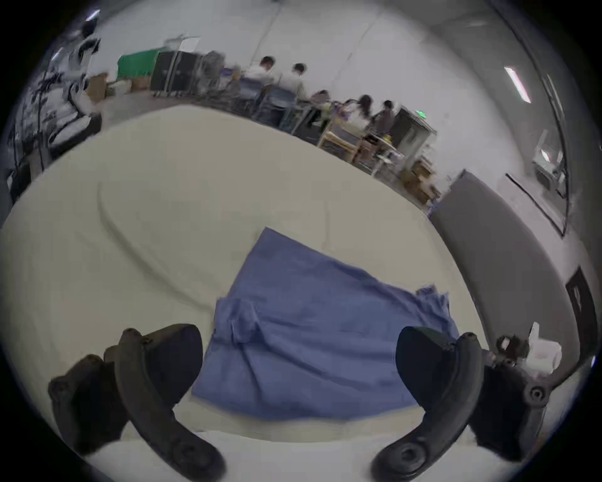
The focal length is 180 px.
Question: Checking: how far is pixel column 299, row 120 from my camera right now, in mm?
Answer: 2775 mm

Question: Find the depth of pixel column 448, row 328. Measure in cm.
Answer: 37 cm

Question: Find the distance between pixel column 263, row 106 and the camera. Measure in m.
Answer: 2.22 m

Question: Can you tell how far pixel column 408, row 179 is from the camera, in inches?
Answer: 189 in

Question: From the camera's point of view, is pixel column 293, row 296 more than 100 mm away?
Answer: yes

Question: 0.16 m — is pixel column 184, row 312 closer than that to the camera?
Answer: no

